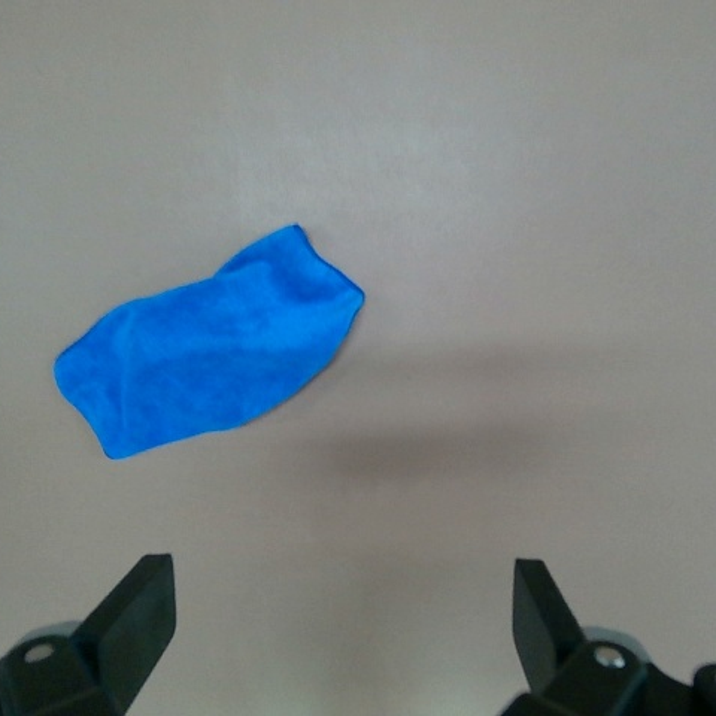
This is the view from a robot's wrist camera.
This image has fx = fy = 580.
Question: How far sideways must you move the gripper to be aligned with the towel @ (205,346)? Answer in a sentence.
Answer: The lateral offset of the towel @ (205,346) from the gripper fingertips is 15.3 centimeters left.

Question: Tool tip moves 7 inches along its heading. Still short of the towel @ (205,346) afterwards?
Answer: yes

